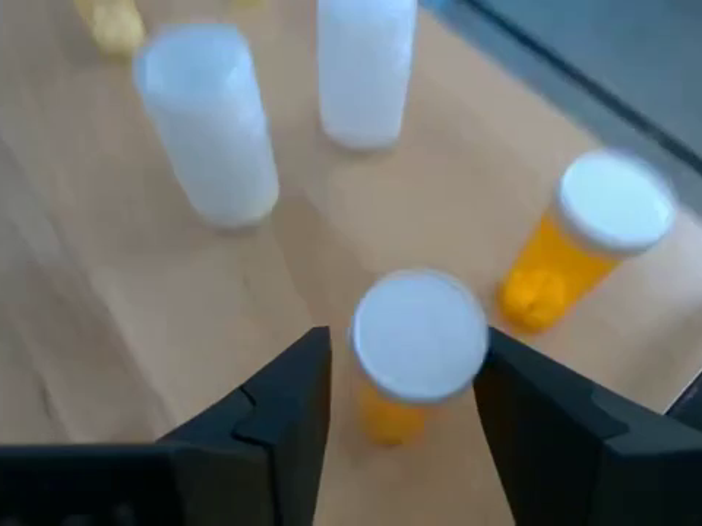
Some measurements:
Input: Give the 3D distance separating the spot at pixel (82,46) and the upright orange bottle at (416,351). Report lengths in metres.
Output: 0.217 m
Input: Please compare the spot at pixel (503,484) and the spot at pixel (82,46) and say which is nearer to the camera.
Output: the spot at pixel (503,484)
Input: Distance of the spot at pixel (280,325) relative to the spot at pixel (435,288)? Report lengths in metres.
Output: 0.077 m
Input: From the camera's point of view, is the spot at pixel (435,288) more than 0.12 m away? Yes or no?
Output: no
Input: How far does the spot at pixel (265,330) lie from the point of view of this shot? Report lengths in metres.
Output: 0.157 m
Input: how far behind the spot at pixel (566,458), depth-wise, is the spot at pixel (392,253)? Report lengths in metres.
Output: 0.107 m
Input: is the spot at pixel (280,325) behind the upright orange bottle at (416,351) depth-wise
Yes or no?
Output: yes
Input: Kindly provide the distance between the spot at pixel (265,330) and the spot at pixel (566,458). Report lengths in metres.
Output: 0.109 m
